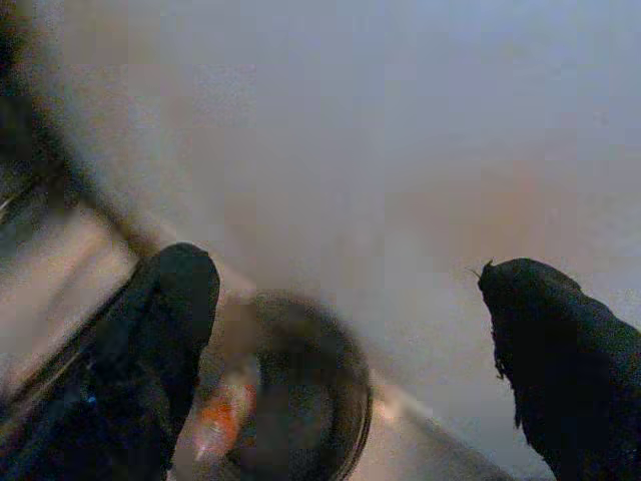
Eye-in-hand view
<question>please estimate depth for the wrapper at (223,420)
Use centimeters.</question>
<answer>approx. 55.3 centimeters</answer>
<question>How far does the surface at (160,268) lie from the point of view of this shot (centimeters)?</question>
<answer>approx. 8.1 centimeters</answer>
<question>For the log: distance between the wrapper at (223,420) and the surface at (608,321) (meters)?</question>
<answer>approx. 0.569 meters</answer>
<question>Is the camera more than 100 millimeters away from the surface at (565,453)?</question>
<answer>no</answer>
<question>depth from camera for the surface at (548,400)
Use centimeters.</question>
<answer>approx. 7.6 centimeters</answer>
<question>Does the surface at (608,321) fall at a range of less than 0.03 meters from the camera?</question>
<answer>no</answer>
